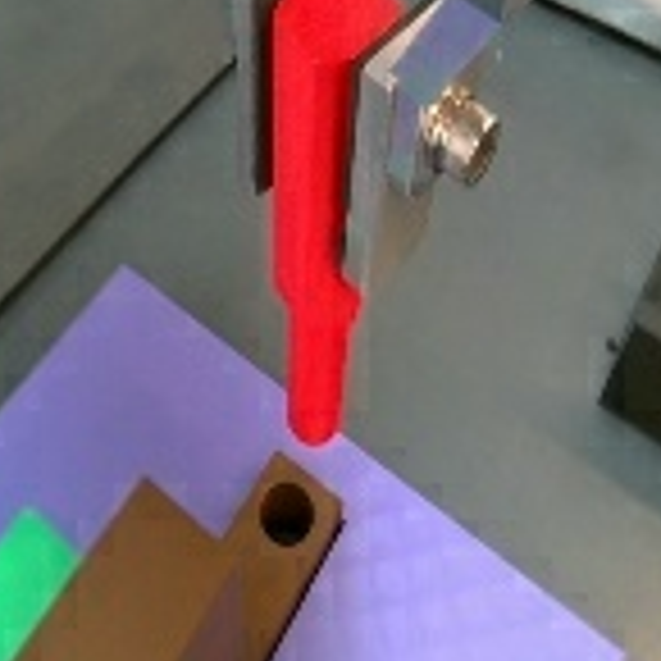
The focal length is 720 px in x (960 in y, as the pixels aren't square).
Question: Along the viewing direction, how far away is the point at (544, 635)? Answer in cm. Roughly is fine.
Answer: 25 cm

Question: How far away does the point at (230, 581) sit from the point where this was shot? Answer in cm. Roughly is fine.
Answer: 17 cm

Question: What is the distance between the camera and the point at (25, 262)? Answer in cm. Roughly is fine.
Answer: 37 cm

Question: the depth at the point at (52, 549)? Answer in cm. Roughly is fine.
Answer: 19 cm

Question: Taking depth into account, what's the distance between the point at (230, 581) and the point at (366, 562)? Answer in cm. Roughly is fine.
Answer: 10 cm

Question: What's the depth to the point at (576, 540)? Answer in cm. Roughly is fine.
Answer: 33 cm

